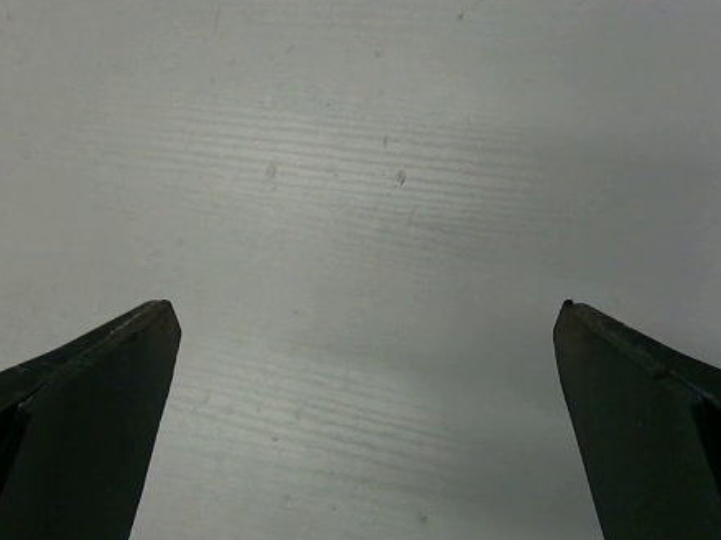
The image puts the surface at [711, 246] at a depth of 23.2 centimeters.
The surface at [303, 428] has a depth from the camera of 25.8 centimeters.
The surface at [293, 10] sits 25.9 centimeters from the camera.
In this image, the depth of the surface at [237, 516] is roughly 26.3 centimeters.
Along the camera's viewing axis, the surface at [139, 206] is 27.0 centimeters out.
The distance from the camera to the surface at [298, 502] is 25.9 centimeters.
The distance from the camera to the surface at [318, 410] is 25.7 centimeters.
